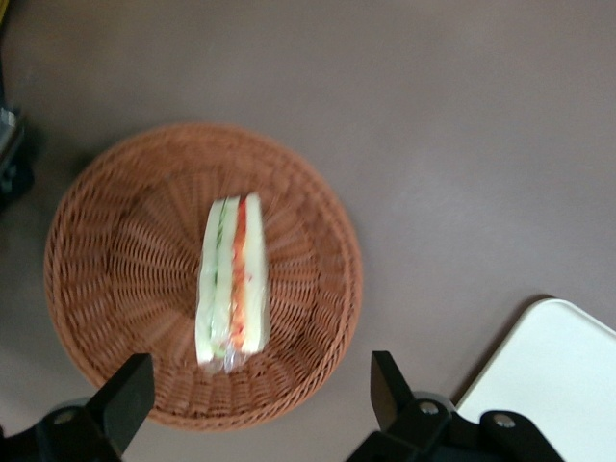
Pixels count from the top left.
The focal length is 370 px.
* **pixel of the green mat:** not found
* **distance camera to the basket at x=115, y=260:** 380mm
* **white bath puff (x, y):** no white bath puff visible
